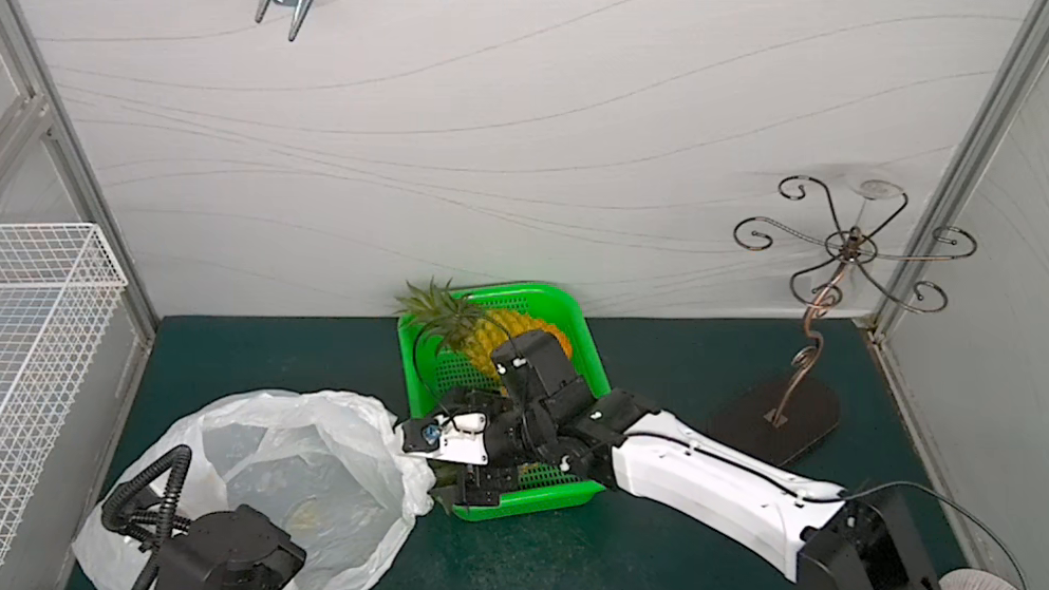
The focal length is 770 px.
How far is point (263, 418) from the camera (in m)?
0.819
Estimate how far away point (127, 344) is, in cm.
122.5
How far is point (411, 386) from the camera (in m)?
1.033
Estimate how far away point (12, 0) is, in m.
0.869
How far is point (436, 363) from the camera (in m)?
1.107
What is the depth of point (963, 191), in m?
1.055
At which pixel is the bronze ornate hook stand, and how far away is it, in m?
(798, 405), 1.072 m
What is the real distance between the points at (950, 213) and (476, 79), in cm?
68.8
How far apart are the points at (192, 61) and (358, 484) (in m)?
0.552
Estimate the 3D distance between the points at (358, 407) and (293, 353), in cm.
42.9
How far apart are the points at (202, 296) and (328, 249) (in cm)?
22.9
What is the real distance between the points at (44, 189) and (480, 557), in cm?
73.2
